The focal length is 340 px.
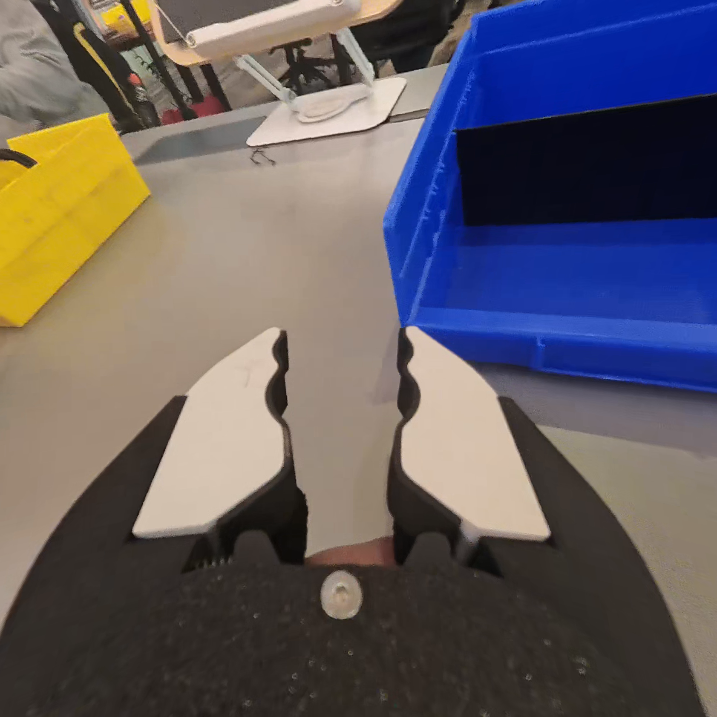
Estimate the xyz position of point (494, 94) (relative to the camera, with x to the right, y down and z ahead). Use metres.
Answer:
(0.124, -0.242, 0.319)

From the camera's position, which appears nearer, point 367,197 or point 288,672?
point 288,672

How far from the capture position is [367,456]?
0.20m

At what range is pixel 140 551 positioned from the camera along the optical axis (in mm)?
57

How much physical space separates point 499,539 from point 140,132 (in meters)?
0.98

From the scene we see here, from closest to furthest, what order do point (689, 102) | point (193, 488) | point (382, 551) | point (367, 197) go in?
1. point (193, 488)
2. point (382, 551)
3. point (689, 102)
4. point (367, 197)

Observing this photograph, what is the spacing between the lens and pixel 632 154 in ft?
0.70

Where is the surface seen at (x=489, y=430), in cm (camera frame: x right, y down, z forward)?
(3.1, 1.7, 8.3)

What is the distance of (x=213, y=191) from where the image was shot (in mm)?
458

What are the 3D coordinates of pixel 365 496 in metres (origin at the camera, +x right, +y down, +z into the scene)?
(0.003, 0.073, 0.182)

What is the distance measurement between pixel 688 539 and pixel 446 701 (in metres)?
0.16

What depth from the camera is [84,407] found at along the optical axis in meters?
0.27

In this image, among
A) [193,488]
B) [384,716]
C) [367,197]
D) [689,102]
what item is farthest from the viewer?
[367,197]

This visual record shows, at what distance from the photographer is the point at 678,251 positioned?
0.23m

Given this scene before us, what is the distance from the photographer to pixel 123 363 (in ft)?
0.95

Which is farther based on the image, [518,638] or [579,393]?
[579,393]

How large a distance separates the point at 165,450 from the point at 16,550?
0.24 metres

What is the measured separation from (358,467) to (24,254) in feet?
1.44

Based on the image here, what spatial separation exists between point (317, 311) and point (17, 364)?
0.31 meters

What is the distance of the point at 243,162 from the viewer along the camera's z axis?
49.3cm

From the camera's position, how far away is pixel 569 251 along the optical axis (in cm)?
24.5

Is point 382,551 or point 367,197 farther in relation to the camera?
point 367,197
